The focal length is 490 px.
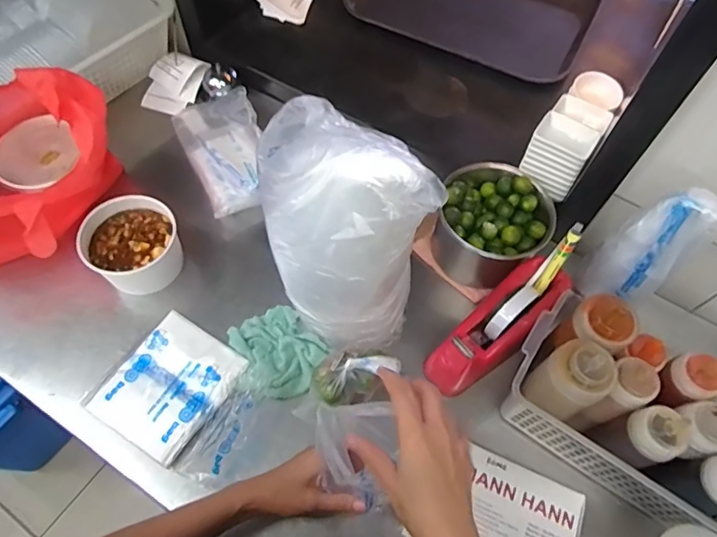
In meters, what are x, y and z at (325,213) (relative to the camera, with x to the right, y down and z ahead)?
(-0.031, -0.052, 0.464)

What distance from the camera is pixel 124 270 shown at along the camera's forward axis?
64.3 centimetres

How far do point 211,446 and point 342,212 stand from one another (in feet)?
1.088

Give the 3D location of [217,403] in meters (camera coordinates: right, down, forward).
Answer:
(-0.174, 0.167, 0.609)

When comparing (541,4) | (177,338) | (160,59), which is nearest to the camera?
(177,338)

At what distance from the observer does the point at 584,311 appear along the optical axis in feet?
1.754

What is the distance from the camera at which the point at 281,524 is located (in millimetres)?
570

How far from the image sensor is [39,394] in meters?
0.615

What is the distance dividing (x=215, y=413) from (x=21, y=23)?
71.3cm

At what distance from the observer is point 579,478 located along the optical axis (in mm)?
602

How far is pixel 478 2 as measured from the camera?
1.011 meters

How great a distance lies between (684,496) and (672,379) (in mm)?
120

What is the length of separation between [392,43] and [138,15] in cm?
43.7

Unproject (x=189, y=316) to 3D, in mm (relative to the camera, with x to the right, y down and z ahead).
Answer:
(-228, 65, 666)

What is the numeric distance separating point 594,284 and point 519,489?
0.271 meters

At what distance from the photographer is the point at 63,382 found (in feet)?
2.055

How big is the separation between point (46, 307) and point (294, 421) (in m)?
0.387

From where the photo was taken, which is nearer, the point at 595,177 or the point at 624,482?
the point at 624,482

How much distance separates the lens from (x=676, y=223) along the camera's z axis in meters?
0.519

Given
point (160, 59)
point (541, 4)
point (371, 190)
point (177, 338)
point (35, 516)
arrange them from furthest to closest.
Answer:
point (35, 516), point (541, 4), point (160, 59), point (177, 338), point (371, 190)

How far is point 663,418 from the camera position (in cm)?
48.3

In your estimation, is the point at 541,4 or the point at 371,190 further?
the point at 541,4

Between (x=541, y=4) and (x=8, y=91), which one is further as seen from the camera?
(x=541, y=4)
